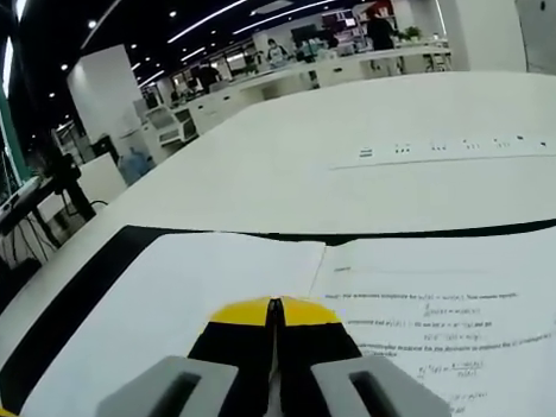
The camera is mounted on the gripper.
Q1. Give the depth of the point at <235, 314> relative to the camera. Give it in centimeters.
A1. Estimated at 9.0 centimeters.

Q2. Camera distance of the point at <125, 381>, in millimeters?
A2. About 103 millimeters.

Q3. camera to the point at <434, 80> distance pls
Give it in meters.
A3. Approximately 0.501 meters.

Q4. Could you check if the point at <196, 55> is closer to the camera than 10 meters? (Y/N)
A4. Y.

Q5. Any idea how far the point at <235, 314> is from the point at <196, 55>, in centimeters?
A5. roughly 643.6 centimeters

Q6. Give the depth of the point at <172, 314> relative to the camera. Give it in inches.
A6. Roughly 5.8 inches from the viewpoint.

